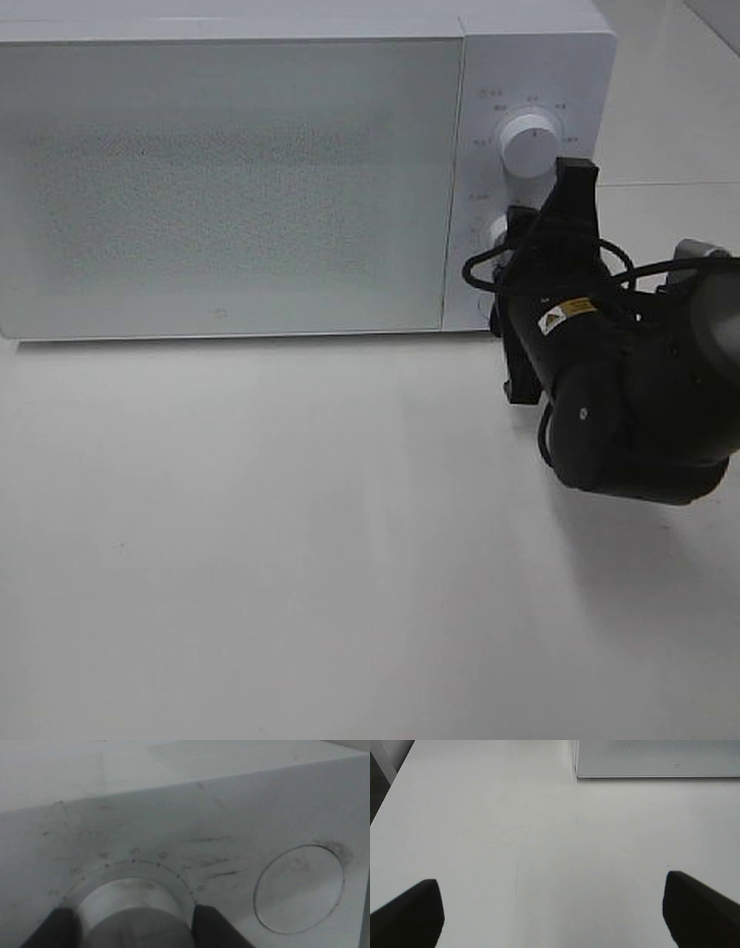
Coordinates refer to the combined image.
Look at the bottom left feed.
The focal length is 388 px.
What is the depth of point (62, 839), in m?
0.115
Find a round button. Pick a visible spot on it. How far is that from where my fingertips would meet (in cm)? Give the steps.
Where the fingertips would meet: at (130, 936), depth ≈ 12.0 cm
Round button: at (300, 889), depth ≈ 13.9 cm
Forward = object depth - fingertip depth = 13.9 - 12.0 = 1.9 cm
Right of the fingertips ≈ 6.0 cm
Down from the fingertips ≈ -1.2 cm
Straight-line distance = √(forward² + right² + down²) = √(1.9² + 6.0² + (-1.2)²) = 6.4 cm
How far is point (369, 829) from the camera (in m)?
0.136
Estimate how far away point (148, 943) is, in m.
0.111
